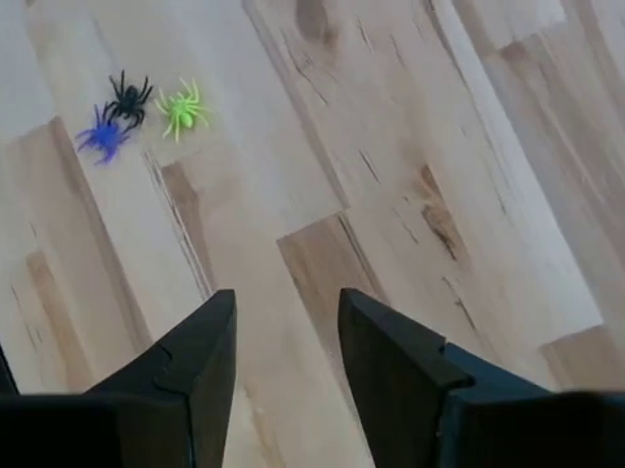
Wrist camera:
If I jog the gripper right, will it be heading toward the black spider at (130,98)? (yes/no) no
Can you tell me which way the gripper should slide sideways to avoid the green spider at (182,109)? right
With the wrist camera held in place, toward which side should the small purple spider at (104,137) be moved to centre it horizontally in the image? right
